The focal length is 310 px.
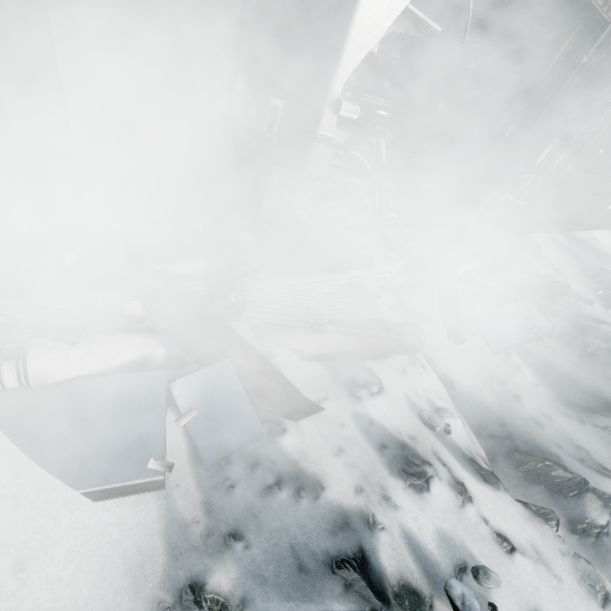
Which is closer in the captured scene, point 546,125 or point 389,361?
point 389,361

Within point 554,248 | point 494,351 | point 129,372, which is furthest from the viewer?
point 554,248

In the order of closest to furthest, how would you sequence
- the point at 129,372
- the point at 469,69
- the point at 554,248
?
the point at 129,372
the point at 554,248
the point at 469,69

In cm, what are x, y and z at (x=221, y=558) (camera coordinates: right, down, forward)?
(-40, 122, 147)

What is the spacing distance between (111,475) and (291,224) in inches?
106

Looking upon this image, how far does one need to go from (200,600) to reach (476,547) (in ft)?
4.81

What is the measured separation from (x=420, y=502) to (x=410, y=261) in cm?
272

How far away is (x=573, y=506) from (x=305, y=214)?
11.7 feet

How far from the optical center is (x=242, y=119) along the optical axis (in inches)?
83.9

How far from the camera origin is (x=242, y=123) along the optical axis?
2146 millimetres

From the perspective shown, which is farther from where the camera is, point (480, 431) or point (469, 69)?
point (469, 69)

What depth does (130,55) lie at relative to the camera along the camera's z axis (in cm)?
192

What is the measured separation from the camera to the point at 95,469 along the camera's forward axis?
1.61 metres

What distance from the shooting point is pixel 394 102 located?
1120 cm

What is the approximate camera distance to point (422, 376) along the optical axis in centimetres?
274

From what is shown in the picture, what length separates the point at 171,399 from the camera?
195cm

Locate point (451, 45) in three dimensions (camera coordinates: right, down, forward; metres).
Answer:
(4.87, -8.70, 10.21)

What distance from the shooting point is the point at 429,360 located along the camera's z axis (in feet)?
10.5

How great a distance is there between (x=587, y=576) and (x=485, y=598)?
71 centimetres

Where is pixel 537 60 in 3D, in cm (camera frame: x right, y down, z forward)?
(969, -1021, 1273)

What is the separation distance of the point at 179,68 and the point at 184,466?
2541 millimetres

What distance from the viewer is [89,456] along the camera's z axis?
1622mm

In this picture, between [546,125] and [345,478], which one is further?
[546,125]
